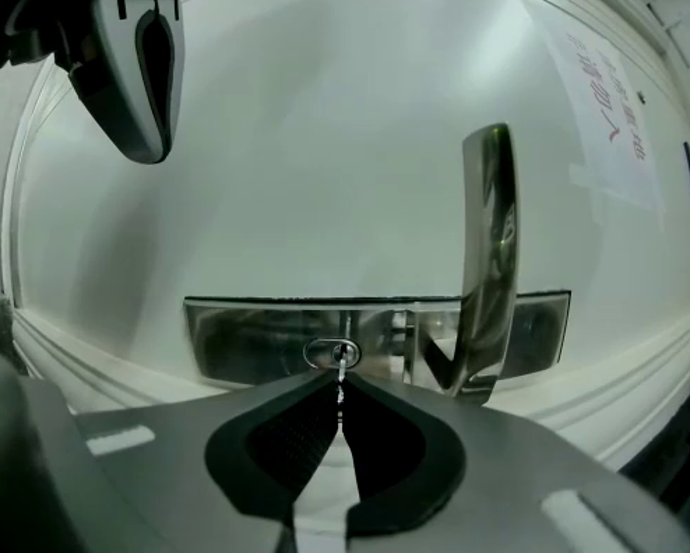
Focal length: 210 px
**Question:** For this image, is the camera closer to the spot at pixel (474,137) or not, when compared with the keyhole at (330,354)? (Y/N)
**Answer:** Y

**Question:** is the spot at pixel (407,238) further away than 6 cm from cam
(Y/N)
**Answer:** Y

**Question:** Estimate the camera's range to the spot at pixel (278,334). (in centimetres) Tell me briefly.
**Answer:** Depth: 14.3 cm.

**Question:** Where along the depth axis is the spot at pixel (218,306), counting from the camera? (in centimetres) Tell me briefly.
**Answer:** 14.4 cm from the camera.

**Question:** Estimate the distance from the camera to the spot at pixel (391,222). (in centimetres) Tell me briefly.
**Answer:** About 14.1 cm from the camera.

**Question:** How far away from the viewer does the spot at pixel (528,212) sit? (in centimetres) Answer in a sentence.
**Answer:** I'd estimate 13.1 cm.

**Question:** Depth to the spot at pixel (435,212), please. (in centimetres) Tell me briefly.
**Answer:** Looks like 13.8 cm.

